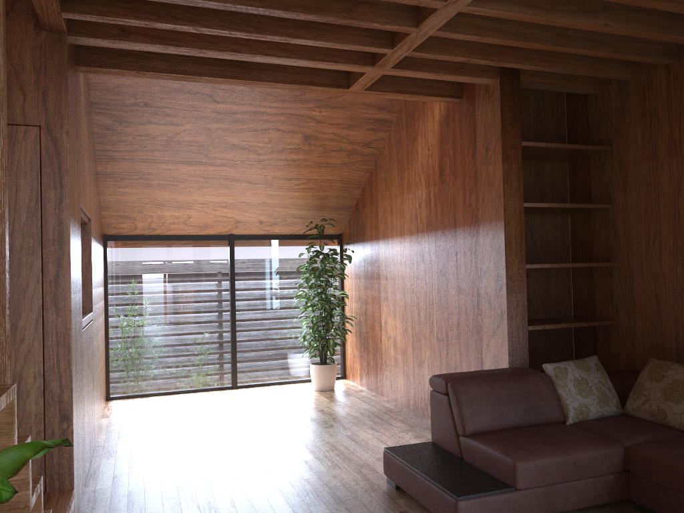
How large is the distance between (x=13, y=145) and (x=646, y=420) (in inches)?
134

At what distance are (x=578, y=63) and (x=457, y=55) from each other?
81 cm

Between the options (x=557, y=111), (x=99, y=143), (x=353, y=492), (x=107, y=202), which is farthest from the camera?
(x=107, y=202)

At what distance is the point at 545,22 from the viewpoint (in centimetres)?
279

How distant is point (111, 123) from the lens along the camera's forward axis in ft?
14.7

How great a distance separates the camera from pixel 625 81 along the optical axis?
148 inches

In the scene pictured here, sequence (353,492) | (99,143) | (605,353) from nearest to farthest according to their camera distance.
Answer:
(353,492), (605,353), (99,143)

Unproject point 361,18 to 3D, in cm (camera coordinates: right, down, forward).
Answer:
(4, -111, 273)

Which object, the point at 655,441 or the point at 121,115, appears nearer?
the point at 655,441

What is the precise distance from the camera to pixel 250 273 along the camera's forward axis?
6070 mm

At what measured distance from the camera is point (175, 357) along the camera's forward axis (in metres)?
5.79

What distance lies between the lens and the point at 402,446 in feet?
10.6

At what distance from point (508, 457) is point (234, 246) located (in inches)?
157

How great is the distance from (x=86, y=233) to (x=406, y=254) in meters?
2.42

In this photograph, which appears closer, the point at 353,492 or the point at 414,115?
the point at 353,492

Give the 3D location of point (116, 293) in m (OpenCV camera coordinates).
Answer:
(-2.23, 0.32, 5.63)

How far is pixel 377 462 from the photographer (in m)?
3.54

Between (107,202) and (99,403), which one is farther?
(107,202)

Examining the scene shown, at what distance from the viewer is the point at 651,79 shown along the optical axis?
3.57 metres

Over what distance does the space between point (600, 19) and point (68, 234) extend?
8.92 ft

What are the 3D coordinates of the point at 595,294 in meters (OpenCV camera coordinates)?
(1.66, 0.24, 4.03)

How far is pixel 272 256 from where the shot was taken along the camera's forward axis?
615 centimetres

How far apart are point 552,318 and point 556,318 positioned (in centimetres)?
3
